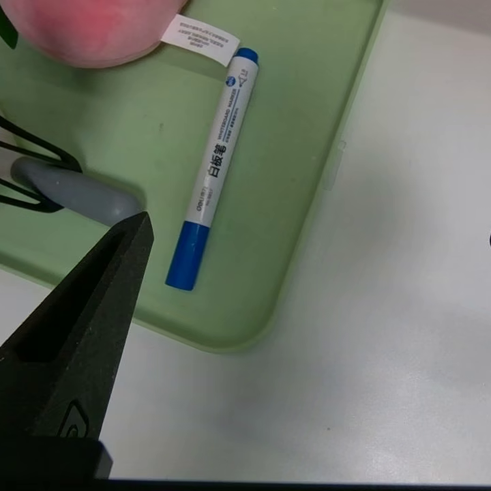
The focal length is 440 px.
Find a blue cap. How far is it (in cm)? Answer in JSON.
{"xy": [194, 232], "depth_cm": 25.1}
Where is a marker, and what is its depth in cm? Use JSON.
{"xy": [243, 65], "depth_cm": 25.4}
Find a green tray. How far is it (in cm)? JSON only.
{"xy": [125, 114], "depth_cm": 27.9}
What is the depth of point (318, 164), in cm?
26.1
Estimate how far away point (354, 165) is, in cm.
25.9
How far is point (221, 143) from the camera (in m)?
0.253
